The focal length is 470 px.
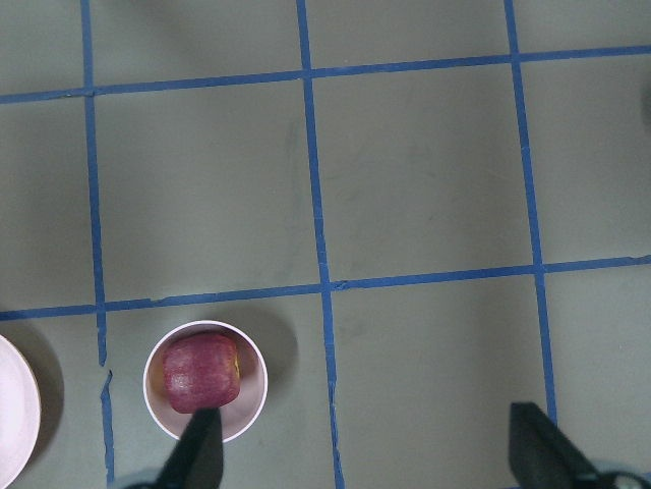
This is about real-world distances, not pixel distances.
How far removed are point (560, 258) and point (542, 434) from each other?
447mm

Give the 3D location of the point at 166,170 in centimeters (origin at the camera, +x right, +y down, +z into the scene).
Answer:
(-17.6, -8.3, 51.8)

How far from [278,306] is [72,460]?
0.893ft

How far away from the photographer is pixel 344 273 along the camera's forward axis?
1.695 ft

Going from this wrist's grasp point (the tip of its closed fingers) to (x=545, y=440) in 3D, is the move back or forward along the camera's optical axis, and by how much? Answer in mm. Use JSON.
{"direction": "back", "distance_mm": 38}

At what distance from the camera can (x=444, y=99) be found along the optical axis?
528mm

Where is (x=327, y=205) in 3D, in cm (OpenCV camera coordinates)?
(0.0, -4.5, 52.0)

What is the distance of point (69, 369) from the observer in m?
0.505

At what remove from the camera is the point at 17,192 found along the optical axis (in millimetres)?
513

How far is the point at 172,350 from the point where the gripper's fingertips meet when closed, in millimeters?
348

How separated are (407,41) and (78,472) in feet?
1.935

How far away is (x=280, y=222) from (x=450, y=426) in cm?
28.7

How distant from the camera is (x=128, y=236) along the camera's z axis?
514 millimetres

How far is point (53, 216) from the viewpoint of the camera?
1.682ft

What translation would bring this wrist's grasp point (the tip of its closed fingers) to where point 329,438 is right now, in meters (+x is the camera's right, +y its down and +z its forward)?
(-0.010, 0.149, 0.348)

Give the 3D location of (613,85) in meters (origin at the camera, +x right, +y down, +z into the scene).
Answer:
(0.325, -0.182, 0.533)

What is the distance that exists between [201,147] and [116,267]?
16.0 centimetres

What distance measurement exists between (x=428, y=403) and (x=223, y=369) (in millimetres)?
223

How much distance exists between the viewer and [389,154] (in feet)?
1.719

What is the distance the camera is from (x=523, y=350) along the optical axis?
516 millimetres

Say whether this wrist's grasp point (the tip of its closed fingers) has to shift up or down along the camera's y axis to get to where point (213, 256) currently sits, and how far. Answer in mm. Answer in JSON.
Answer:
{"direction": "up", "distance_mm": 47}

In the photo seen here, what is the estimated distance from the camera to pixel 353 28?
53.0cm
